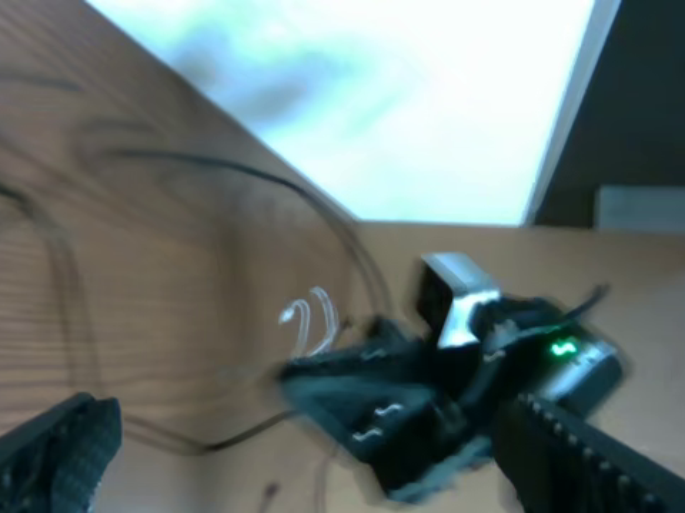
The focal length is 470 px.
1. Please compute the straight-line distance between the surface at 500,218 and the surface at 267,421. Use millimetres. Number only.
608
2. Can you tell me whether the surface at 183,472 or the surface at 2,177 is closer to the camera?
surface at 2,177
3. which one is more distant the surface at 267,421 or the surface at 630,106
surface at 267,421
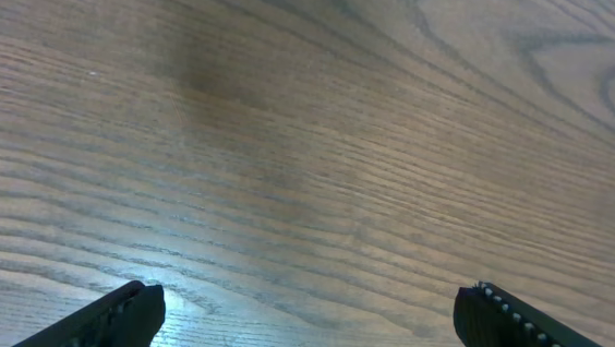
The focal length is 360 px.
4. Please compute the straight-line distance between the surface at 120,271 and the surface at 513,69. Use millimetres. Number only.
329
5. Can you tell me whether the surface at 120,271 or the surface at 554,294 is closer to the camera?
surface at 120,271
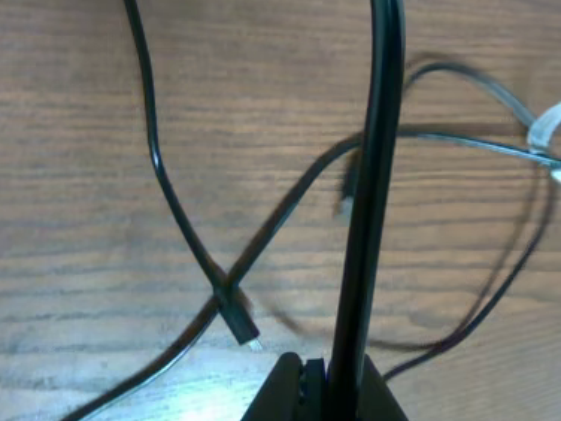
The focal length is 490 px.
6. Please compute the straight-line distance between the surface at 227,214 and the surface at 24,317. Use millimetres. Number only.
100
7. Can you tell me whether the surface at 536,399 or the surface at 90,88 is closer to the camera?
surface at 90,88
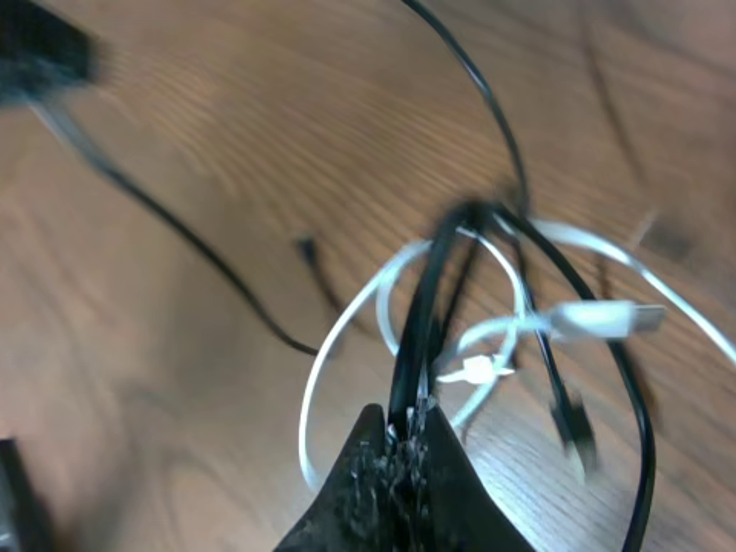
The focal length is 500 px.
8. Please compute the straight-line distance between the surface at 540,43 and the surface at 466,339. Use millimetres. Number only.
196
9. Can you tell me whether the surface at 51,308 or the surface at 603,284 is closer to the camera?
surface at 603,284
